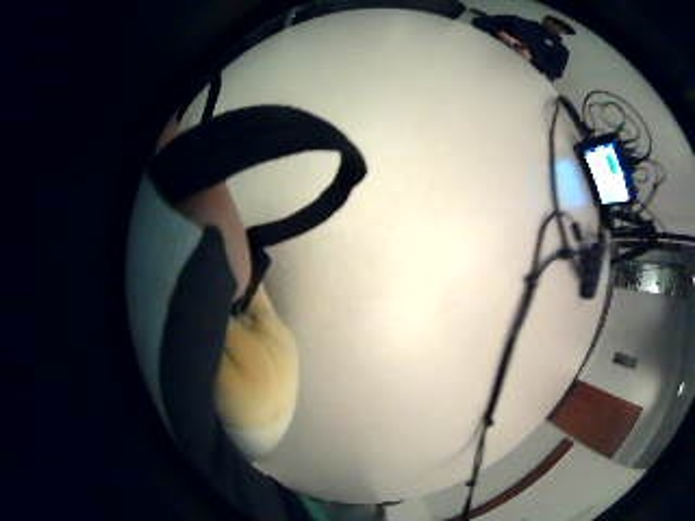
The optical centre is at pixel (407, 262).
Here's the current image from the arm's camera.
(1) From the camera, how far is the surface at [307, 348]? (in inches)
Solution: about 4.2 inches
(2) From the camera, how far is the surface at [465, 365]? (in inches)
Solution: about 5.7 inches
(3) From the camera, how far is the surface at [446, 361]? (in inches)
Solution: about 5.4 inches
(4) From the camera, how far is the surface at [294, 259]? (in inches)
Solution: about 4.1 inches
